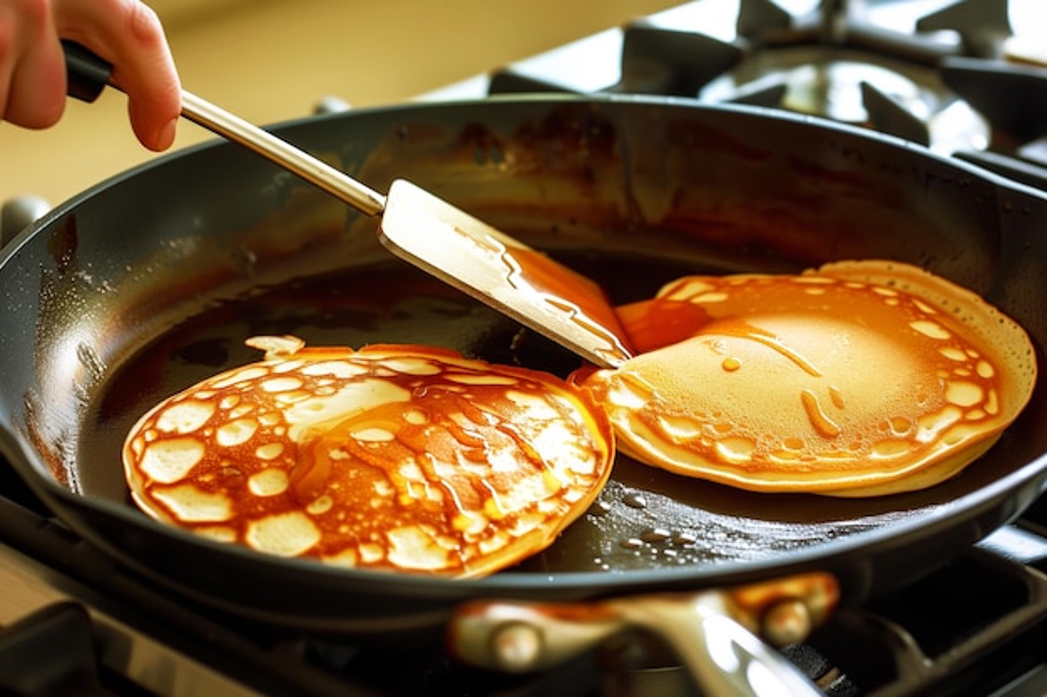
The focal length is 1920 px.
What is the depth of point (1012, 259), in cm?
59.0
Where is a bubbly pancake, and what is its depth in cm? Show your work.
Position in the image: (372, 458)
Endpoints: (124, 452), (609, 465)
Size in the image = sqrt((609 - 124)^2 + (465 - 452)^2) = 485 px
Physical size ≈ 13.1 cm
Distance = focal length * physical size / size in the image = 1920 * 13.1 / 485 = 51.9 cm
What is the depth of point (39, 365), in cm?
55.2
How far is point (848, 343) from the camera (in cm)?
57.3
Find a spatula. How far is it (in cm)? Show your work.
Position in the image: (425, 233)
Endpoints: (64, 42), (626, 343)
Size in the image = sqrt((626 - 64)^2 + (343 - 42)^2) = 638 px
Physical size ≈ 18.9 cm
Distance = focal length * physical size / size in the image = 1920 * 18.9 / 638 = 56.9 cm
